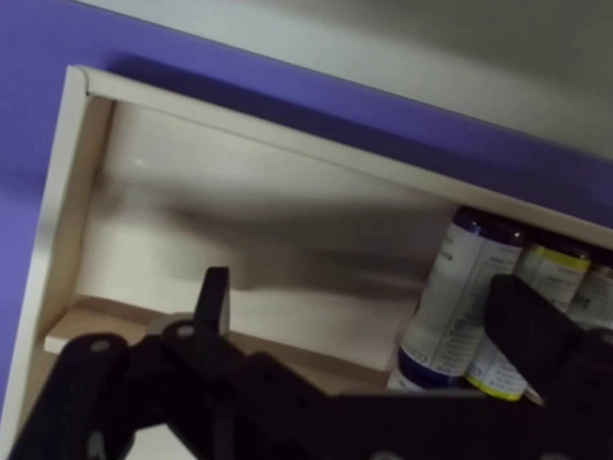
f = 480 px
Point to any blurred linkage, then give the depth in cm. If something is missing from the image, reply "not visible". x=256, y=375, 9.1 centimetres
distance camera the end bottle
Reply in plain English. If something is missing from the image, reply "not visible". Judging by eye, the end bottle is 16.0 centimetres from the camera.
